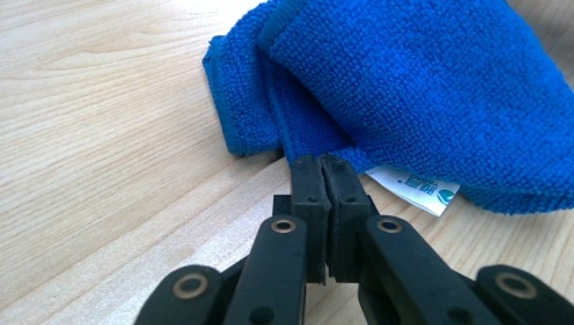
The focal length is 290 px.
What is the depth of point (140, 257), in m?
0.104
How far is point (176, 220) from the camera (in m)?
0.113
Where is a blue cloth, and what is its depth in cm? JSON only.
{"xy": [414, 84], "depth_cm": 11.1}
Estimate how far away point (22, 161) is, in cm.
12.0
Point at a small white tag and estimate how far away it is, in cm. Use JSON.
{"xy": [429, 192], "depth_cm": 12.2}
